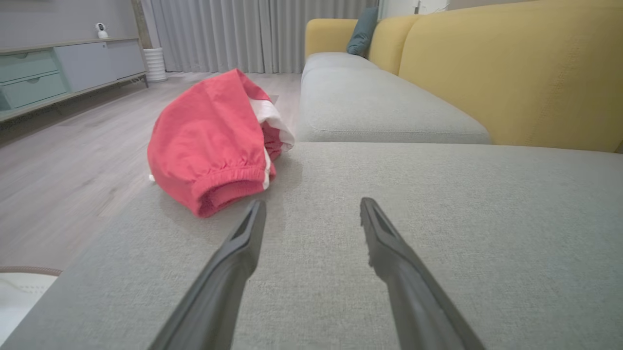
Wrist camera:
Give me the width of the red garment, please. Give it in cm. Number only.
17.2
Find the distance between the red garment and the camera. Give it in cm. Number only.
27.8
